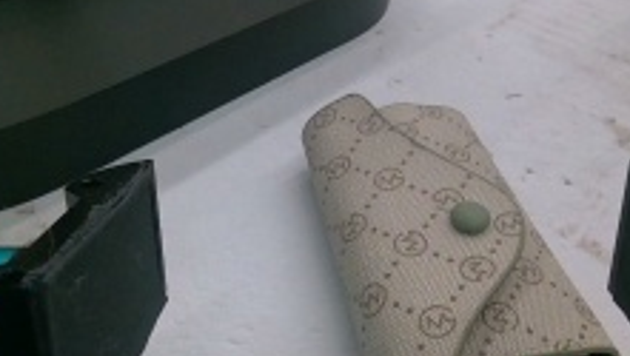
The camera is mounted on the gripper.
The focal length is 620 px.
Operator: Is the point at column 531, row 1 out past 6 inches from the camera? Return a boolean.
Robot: True
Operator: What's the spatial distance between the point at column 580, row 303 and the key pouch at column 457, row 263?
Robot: Around 1.3 inches, point to point.
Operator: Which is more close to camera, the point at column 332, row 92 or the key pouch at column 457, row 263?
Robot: The key pouch at column 457, row 263 is closer.
